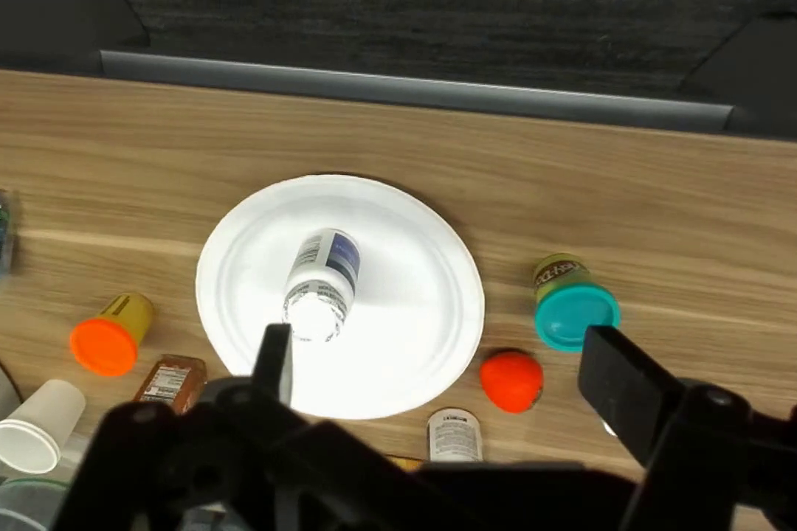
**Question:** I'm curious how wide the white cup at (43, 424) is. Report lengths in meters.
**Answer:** Looks like 0.055 meters.

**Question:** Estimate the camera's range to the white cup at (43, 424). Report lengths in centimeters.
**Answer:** Maybe 47.0 centimeters.

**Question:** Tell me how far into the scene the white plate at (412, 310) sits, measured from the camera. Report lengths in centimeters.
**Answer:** It's about 42.1 centimeters away.

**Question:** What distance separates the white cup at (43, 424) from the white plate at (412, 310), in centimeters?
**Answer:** ~33.3 centimeters

